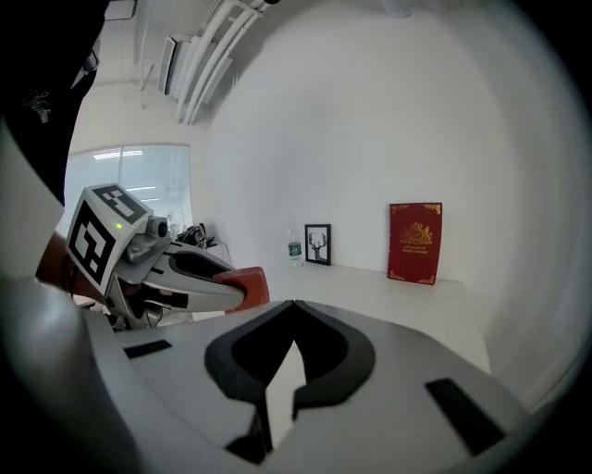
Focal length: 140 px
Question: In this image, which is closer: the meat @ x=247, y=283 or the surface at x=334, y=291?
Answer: meat @ x=247, y=283

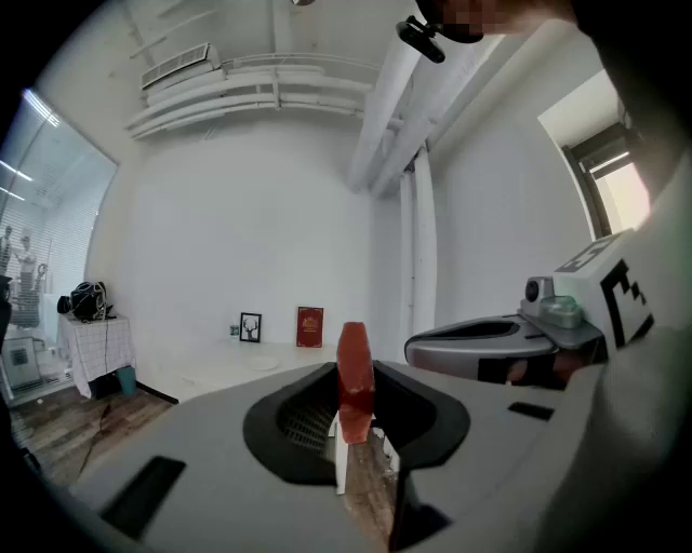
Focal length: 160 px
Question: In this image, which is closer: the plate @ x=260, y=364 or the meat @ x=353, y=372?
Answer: meat

